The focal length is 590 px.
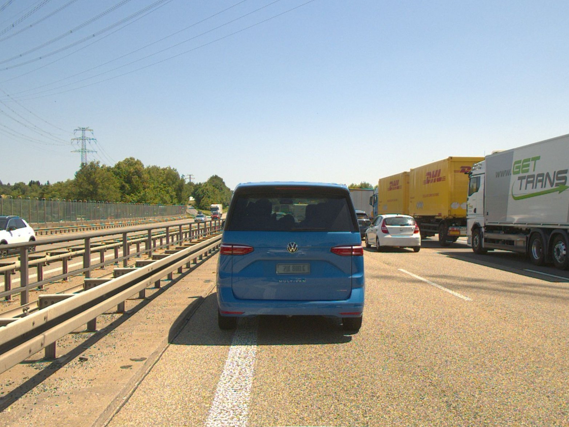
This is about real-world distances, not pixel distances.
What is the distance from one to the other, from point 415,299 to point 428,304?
0.51 m

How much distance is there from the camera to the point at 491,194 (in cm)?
2178

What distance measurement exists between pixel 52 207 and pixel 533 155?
56.1 metres

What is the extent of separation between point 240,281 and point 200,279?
5.83 m

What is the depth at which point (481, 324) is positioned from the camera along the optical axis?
26.8 feet

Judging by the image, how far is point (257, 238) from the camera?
7.02 m

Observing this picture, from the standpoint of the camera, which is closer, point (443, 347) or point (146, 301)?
point (443, 347)

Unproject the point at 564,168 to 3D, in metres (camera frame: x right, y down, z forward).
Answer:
(7.86, -1.20, 16.45)

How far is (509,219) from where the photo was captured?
20082mm

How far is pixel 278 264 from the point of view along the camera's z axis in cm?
704

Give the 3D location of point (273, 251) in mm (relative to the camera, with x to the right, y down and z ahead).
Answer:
(-126, 437, 7006)

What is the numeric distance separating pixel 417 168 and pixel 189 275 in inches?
875

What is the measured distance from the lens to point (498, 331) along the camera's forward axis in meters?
7.69

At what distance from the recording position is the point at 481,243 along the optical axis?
22.7 metres

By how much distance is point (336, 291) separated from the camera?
23.1 feet

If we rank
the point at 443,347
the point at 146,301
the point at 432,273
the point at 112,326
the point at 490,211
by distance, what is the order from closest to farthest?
the point at 443,347, the point at 112,326, the point at 146,301, the point at 432,273, the point at 490,211

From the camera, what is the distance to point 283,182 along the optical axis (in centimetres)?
749

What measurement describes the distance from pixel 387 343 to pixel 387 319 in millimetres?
1685

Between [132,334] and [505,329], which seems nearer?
[132,334]

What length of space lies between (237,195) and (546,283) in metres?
9.05

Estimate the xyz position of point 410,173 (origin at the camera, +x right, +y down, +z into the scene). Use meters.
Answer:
(7.44, -2.26, 34.59)

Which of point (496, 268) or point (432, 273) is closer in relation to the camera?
point (432, 273)

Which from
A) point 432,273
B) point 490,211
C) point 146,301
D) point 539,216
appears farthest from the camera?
point 490,211
